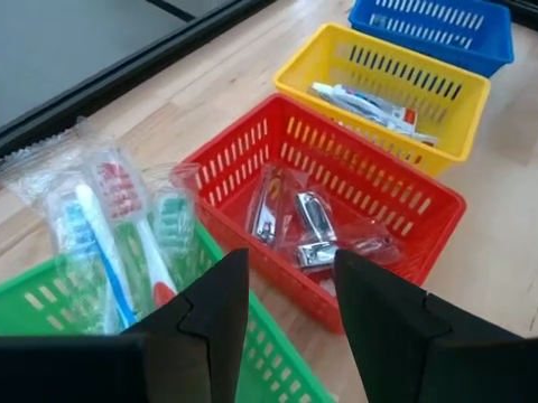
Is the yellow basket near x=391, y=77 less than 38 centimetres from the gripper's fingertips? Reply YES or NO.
YES.
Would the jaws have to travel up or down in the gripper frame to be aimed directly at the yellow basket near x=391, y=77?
Up.
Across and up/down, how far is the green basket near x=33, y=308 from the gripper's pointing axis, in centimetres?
Left by 13.0 centimetres, then down by 6.1 centimetres.
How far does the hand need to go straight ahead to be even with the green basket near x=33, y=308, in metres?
Around 0.062 metres.
